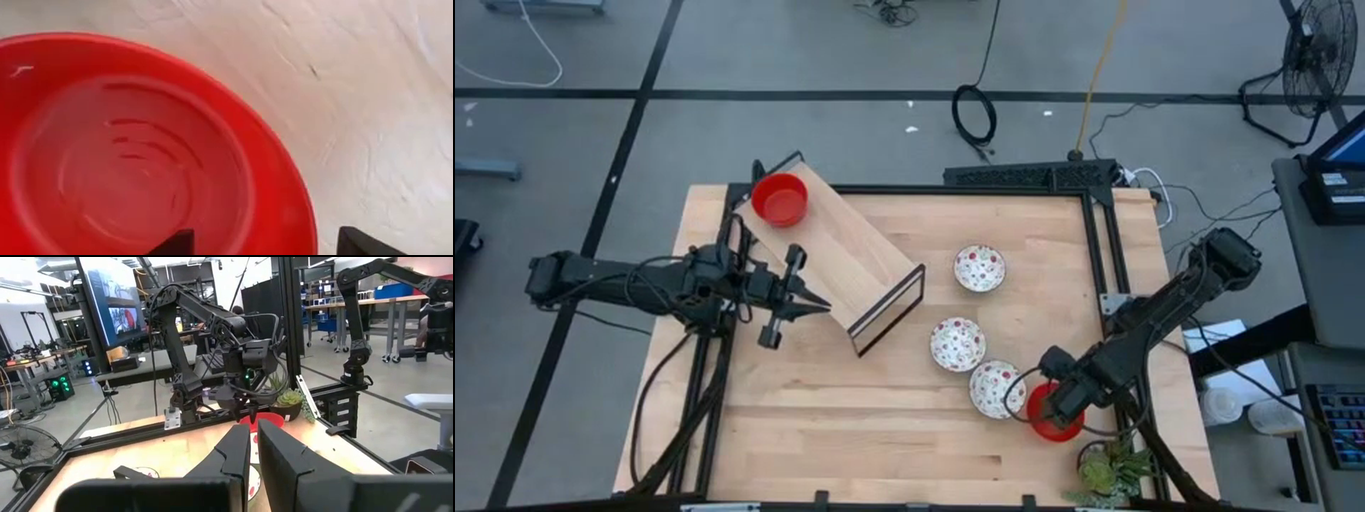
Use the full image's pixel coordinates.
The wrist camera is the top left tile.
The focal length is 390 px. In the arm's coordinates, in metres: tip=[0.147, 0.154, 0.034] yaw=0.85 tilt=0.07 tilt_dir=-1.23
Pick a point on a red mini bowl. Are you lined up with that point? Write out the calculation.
Red mini bowl: at (79, 199)
Going straight down, the gripper lands at: (258, 188)
Offset right in the image ≈ -0.067 m
Offset up in the image ≈ -0.007 m
Image right, in the arm's axes = (cos(yaw), sin(yaw)) = (cos(0.85), sin(0.85)) = (0.660, 0.751)
Image up, in the arm's axes = (-sin(yaw), cos(yaw)) = (-0.751, 0.660)
Move = offset right × image right + offset up × image up = -0.067 × (0.660, 0.751) + (-0.007) × (-0.751, 0.660) = (-0.039, -0.055) m
New position = tip + move = (0.147, 0.154) + (-0.039, -0.055) = (0.108, 0.099) m
Length of the move = √((-0.039)² + (-0.055)²) = 0.067 m
Lined up (within 0.02 m)? 0.067 ≥ 0.02, so no
